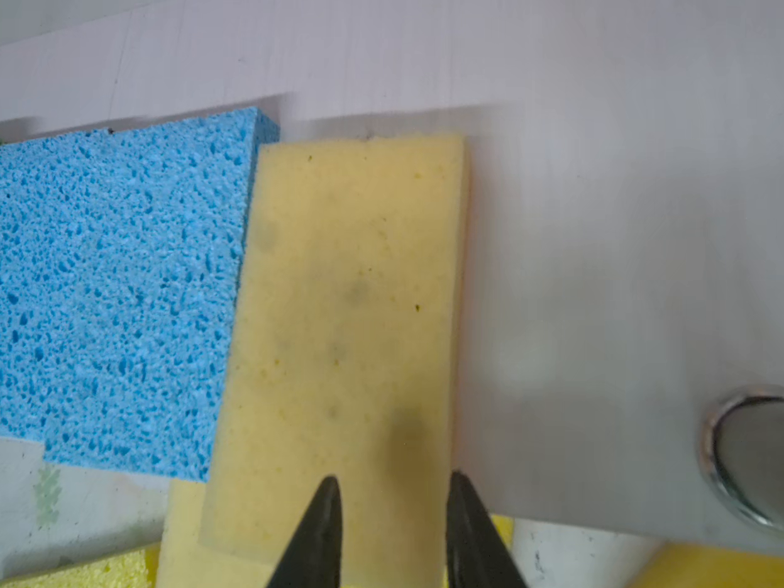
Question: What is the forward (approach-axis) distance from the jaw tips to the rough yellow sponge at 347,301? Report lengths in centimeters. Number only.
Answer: 4.1

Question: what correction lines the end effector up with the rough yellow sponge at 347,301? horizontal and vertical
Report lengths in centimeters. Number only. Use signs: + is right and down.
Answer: [-1.1, -2.3]

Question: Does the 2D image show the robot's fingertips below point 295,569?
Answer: no

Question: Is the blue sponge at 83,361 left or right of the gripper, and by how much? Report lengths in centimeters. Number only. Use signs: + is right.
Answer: -11.1

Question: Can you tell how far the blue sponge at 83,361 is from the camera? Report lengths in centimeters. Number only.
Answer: 15.4

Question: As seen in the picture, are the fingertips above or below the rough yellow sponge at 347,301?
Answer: below

